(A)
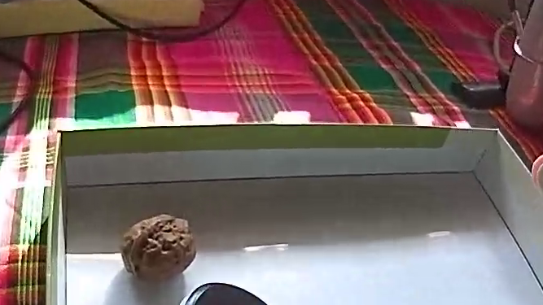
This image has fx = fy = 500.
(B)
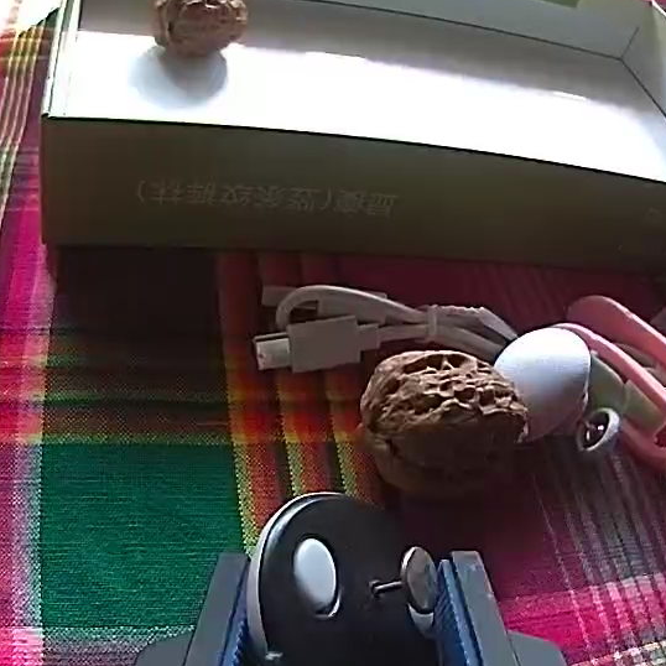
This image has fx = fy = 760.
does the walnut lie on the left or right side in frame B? right
